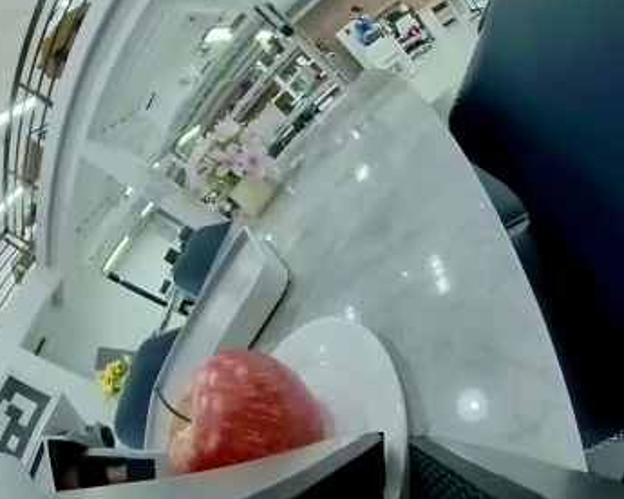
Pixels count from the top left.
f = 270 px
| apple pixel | (241, 405) |
